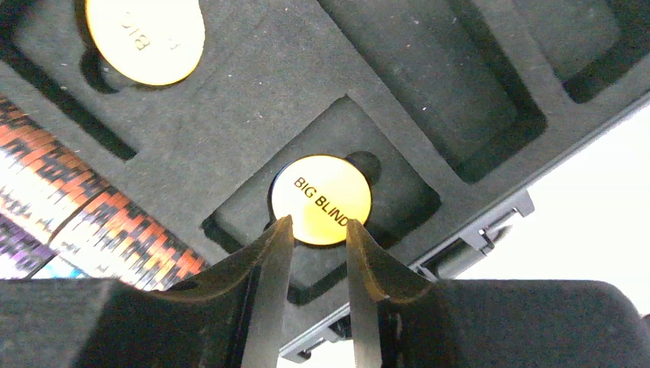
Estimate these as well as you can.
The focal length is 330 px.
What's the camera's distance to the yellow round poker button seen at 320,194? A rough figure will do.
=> 160 millimeters
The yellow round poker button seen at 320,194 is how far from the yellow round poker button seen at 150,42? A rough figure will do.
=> 97 millimeters
